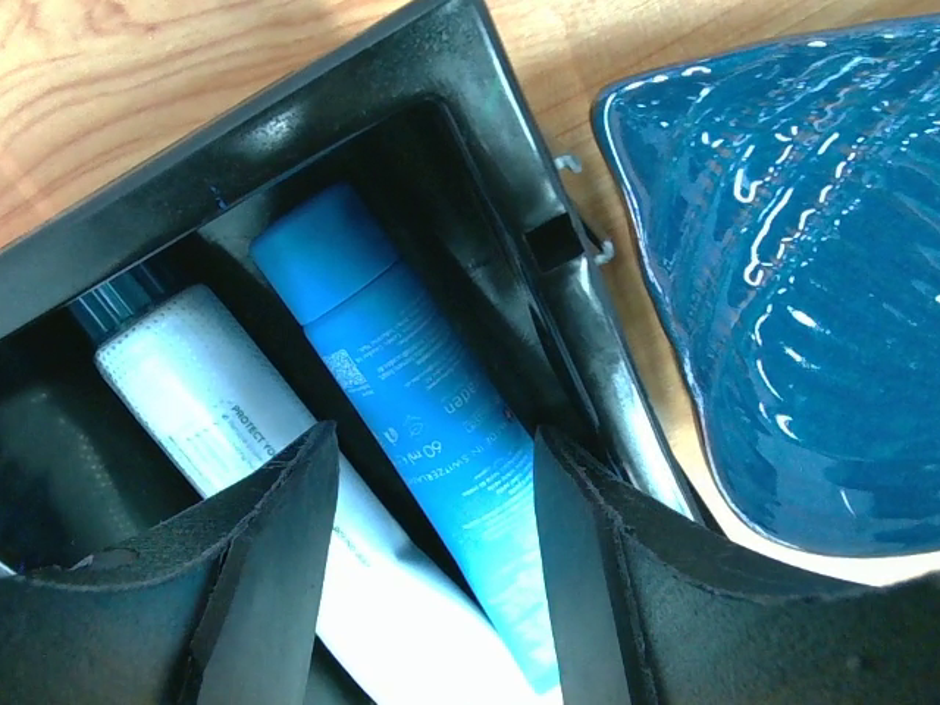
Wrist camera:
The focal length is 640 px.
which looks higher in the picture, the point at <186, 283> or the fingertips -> the point at <186, 283>
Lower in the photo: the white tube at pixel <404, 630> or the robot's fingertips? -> the white tube at pixel <404, 630>
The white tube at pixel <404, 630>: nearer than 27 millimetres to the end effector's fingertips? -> no
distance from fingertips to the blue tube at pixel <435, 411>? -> 6 millimetres
